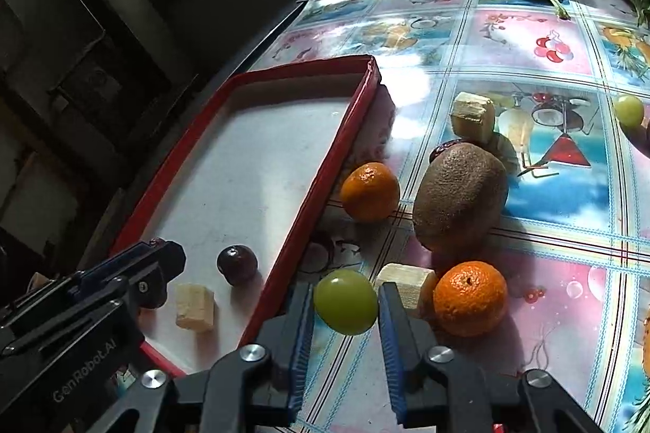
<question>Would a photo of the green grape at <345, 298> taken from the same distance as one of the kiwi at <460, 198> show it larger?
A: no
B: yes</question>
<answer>A</answer>
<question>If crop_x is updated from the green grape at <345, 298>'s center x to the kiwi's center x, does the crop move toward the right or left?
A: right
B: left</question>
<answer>A</answer>
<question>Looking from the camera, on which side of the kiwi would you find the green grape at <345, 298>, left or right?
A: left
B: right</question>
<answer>A</answer>
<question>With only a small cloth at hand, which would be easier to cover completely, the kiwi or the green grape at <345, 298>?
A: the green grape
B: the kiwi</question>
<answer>A</answer>
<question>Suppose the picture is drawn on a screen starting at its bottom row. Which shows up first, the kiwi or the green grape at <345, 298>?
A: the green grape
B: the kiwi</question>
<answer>A</answer>
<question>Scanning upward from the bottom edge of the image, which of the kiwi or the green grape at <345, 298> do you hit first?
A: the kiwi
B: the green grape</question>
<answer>B</answer>
